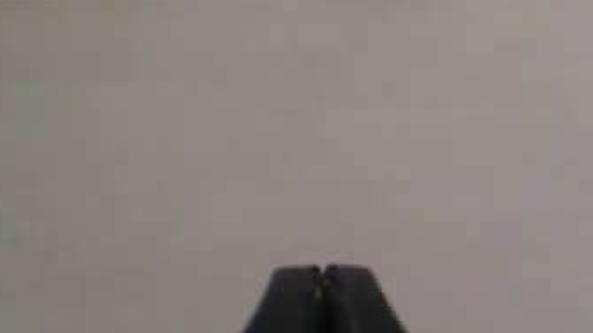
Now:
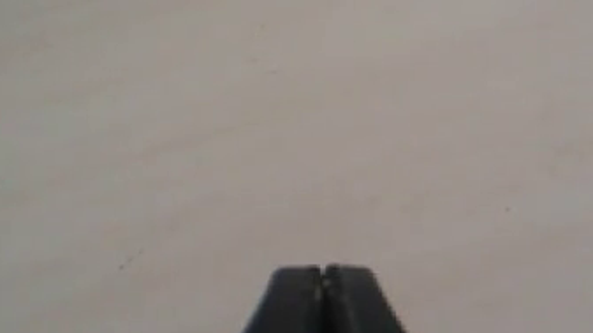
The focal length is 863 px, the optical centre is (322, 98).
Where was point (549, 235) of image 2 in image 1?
out of view
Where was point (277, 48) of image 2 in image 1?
[24, 213]
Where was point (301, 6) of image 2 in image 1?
[67, 162]
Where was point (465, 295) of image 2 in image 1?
out of view
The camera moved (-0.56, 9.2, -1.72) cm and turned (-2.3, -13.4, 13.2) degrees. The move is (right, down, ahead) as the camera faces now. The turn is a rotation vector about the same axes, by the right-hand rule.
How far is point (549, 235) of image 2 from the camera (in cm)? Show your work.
In image 1: out of view, so can't triangulate
Depth by eye ≈ 35.3 cm
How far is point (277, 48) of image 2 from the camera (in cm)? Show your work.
In image 1: (24, 213)
Lens distortion: small
With the camera's turn undone = (24, 213) rotated by (2.3, 13.4, -13.2) degrees = (264, 213)
Shift in y = 213 − 48 = 165 px
Pixels from centre = 213 − 98 = 115 px
Depth = (focal length × move down − pixels from centre × move ahead) ÷ shift = (863 × 9.2 − 115 × (-1.72)) ÷ 165 = (7939.6 − (-197.8)) ÷ 165 = 8137.4 ÷ 165 = 49.3 cm
